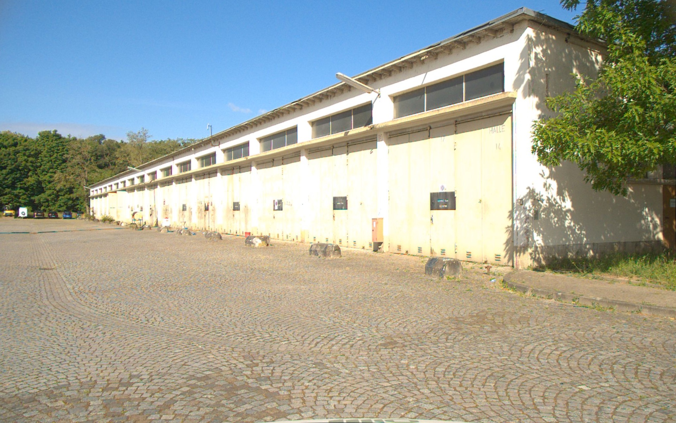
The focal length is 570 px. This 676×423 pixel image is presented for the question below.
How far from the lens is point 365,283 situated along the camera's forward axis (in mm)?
11769

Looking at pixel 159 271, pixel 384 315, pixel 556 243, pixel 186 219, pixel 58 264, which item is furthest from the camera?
pixel 186 219

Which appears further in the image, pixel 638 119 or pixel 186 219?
pixel 186 219

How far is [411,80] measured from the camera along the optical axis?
17.0 metres

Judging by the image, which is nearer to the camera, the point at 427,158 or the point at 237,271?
the point at 237,271

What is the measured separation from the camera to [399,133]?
17.9 metres

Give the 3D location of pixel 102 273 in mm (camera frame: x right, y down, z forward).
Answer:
(-6353, 1638, 14991)

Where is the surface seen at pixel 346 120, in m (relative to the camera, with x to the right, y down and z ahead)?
(0.10, -3.08, 20.89)

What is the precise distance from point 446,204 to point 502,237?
90.8 inches

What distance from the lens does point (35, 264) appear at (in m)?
17.9

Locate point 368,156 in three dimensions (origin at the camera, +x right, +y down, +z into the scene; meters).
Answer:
(0.85, -1.68, 19.51)

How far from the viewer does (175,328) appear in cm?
775

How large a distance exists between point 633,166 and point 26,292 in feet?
39.7

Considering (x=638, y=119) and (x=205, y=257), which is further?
(x=205, y=257)

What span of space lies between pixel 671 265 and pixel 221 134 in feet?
84.6

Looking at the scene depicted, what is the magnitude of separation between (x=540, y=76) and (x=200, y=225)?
95.5 feet

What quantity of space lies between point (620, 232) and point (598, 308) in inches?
249

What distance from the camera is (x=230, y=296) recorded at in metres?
10.3

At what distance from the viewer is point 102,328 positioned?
306 inches

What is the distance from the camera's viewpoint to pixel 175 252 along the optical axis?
68.9ft

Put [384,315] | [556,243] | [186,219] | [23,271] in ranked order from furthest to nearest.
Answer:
[186,219] > [23,271] > [556,243] > [384,315]

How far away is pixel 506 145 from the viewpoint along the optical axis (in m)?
13.8

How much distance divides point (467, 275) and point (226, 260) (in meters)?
8.05
